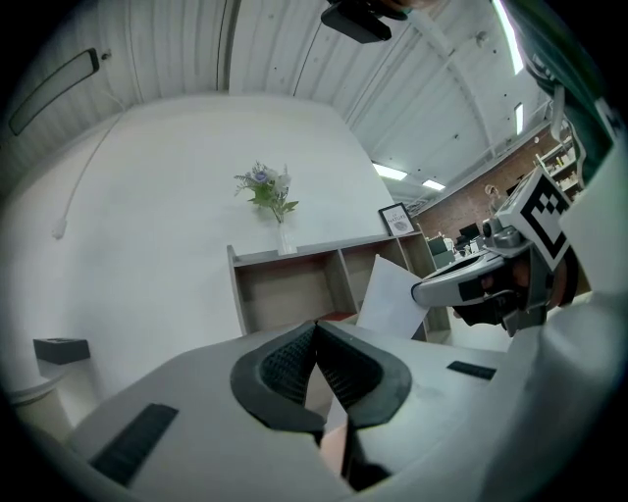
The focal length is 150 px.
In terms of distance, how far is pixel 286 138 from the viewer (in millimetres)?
675

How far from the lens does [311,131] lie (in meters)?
0.780

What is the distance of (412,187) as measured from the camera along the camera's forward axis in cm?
317.0

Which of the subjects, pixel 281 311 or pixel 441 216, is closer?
pixel 281 311

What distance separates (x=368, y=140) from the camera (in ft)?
5.483

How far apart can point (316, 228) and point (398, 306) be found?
0.443 meters

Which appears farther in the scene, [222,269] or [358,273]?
[358,273]

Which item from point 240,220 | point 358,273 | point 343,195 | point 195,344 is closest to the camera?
point 195,344

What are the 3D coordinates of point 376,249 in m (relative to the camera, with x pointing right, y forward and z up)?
(0.275, 0.628, 0.008)

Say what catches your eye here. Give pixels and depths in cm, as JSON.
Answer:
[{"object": "paper", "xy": [392, 298], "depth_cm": 16.2}]

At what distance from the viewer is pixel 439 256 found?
2.009 m

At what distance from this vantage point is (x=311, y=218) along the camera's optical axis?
1.875 ft

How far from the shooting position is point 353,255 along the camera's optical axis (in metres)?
0.591

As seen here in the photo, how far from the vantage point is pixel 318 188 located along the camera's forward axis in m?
0.635

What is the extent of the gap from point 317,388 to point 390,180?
11.032 ft

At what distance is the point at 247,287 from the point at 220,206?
29.5 centimetres

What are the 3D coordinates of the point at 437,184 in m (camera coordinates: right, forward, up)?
(2.881, 2.717, 1.563)

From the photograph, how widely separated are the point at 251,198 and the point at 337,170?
48.0 centimetres
